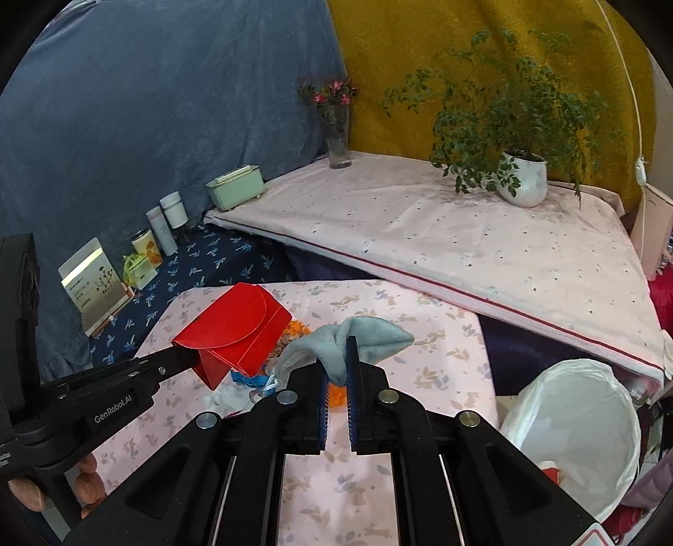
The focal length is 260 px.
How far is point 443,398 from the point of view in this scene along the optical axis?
11.16 inches

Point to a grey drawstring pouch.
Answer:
(362,336)

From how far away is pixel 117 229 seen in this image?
676mm

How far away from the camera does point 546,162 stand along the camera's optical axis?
46.7cm

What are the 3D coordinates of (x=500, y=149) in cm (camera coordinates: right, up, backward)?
(45.0, 37.0, -55.1)

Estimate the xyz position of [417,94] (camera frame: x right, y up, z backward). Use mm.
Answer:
(169, 399, -428)

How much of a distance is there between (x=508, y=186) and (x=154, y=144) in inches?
44.33

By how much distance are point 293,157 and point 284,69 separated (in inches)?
17.11

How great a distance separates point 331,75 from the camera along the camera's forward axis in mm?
837

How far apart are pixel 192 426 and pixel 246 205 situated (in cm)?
90.5

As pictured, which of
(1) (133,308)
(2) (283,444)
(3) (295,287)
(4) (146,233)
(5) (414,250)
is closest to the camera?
(2) (283,444)

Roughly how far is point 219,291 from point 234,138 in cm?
68.0

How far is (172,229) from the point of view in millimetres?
838

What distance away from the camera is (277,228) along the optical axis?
2.129ft

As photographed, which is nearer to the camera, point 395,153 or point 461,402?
point 461,402

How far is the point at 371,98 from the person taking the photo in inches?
34.43

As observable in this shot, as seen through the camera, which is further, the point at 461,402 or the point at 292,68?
the point at 292,68

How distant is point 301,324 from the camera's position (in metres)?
0.374
